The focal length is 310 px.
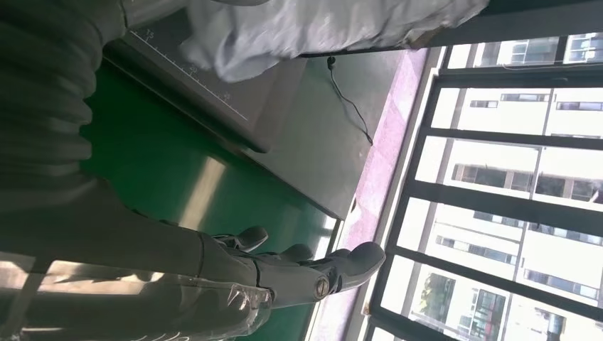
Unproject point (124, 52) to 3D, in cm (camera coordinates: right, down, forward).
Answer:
(-15.4, -10.7, 26.6)

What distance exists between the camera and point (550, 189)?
99.06 inches

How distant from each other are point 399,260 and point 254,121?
2772mm

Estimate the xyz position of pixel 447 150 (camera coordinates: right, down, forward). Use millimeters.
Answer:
(1443, -231, 2996)

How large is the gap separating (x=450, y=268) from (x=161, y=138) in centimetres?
282.5

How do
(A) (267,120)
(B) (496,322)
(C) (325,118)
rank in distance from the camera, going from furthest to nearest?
(B) (496,322) → (C) (325,118) → (A) (267,120)

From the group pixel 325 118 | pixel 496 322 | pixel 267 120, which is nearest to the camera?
pixel 267 120

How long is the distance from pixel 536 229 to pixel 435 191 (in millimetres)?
819

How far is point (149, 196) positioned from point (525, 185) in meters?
3.074

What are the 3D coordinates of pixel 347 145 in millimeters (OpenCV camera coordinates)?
(100, -61, 655)

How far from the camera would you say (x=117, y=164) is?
333 mm

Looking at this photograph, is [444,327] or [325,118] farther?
[444,327]

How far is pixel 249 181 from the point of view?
0.491 m

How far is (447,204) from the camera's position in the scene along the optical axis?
281.1 cm

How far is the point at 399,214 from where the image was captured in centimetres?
296.3

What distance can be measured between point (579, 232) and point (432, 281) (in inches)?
45.44

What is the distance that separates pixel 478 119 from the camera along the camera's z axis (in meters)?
2.962

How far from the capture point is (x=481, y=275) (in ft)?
8.237

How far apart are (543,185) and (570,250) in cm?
53.8

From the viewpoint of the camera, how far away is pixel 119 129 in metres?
0.327

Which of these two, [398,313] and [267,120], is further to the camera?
[398,313]

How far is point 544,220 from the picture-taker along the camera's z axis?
8.033 ft

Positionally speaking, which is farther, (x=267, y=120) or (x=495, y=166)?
(x=495, y=166)
